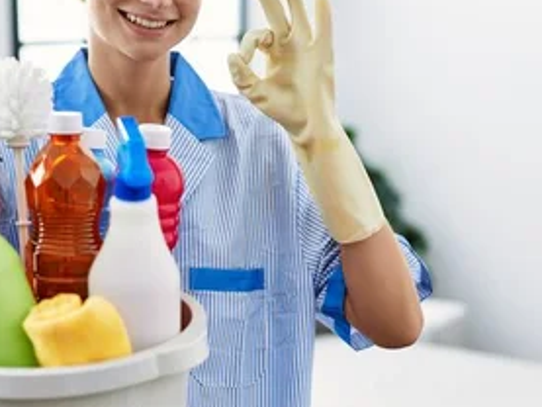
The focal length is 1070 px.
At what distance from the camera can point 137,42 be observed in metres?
0.92

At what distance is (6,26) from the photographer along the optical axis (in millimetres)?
2777

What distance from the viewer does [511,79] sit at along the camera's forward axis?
3704mm

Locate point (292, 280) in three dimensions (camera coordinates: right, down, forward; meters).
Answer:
(0.02, 0.07, 0.98)

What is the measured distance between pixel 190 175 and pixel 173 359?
12.1 inches

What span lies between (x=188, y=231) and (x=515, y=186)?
2.96 m

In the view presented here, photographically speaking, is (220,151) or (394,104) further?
(394,104)

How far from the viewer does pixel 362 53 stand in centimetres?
404

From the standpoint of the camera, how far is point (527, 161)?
372 cm

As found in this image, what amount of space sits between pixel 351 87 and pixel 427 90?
323 millimetres

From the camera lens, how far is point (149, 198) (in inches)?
27.0

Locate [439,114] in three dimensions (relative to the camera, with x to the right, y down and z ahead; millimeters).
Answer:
(602, -320, 3890)

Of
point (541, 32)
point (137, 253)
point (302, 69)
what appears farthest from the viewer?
point (541, 32)

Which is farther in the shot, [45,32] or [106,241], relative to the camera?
[45,32]

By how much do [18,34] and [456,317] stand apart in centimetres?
167

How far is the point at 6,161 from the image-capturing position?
0.81 m

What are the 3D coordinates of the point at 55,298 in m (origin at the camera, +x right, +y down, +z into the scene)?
(-0.13, 0.06, 0.65)

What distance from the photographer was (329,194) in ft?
2.80

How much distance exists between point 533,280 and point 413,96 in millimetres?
778

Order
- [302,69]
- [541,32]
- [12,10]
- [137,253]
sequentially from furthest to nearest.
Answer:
[541,32]
[12,10]
[302,69]
[137,253]

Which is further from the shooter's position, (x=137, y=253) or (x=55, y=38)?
(x=55, y=38)

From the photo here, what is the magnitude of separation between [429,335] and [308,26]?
260 centimetres

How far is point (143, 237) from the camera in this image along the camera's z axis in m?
0.67
